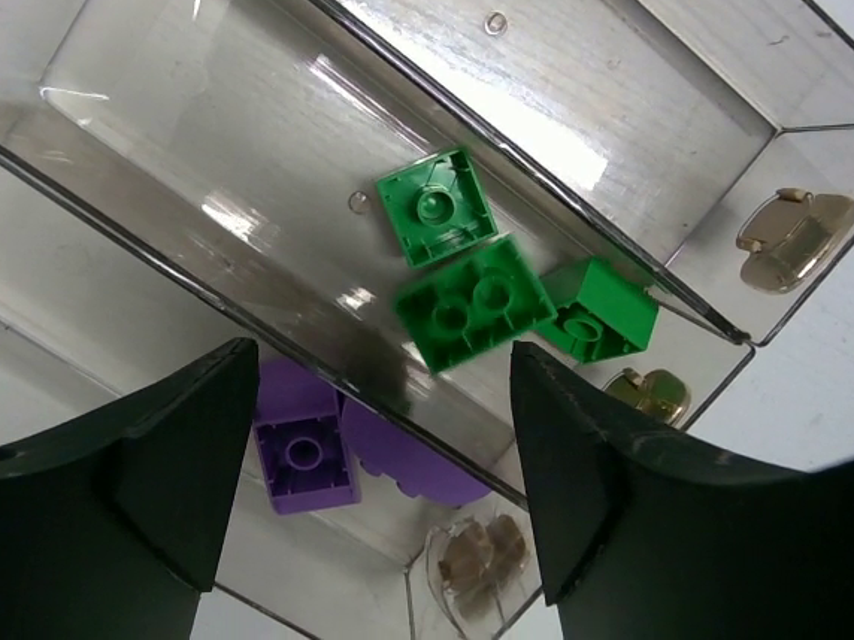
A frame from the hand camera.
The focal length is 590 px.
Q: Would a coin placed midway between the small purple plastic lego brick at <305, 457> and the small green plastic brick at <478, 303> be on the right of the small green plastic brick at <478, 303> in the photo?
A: no
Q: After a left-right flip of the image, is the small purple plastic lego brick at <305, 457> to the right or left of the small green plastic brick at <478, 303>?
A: right
